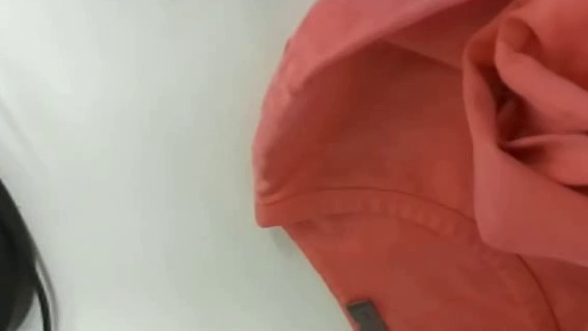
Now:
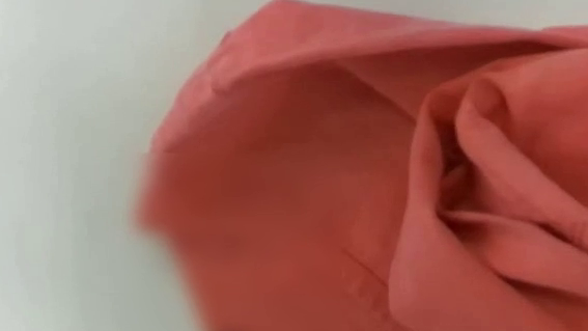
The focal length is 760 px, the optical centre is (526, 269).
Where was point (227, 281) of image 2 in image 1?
[344, 252]
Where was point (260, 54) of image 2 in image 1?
[319, 52]
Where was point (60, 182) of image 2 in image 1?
[189, 204]
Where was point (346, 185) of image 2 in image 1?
[419, 143]
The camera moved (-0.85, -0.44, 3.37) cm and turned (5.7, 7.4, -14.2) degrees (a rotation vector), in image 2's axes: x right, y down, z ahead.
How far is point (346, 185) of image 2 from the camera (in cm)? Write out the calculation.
In image 1: (419, 143)
Lens distortion: small
Corrected for the turn = (419, 143) rotated by (-5.7, -7.4, 14.2) degrees = (345, 182)
Parallax in y = 182 - 185 = -3 px, too small to triangulate
Depth ~ 28.4 cm
